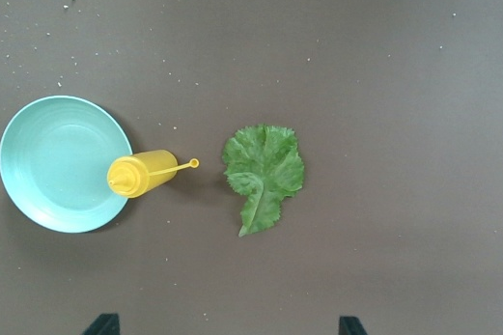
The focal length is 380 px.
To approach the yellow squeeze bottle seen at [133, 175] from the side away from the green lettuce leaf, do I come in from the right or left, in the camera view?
left
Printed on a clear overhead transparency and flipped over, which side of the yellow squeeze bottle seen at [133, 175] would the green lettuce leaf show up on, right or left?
left
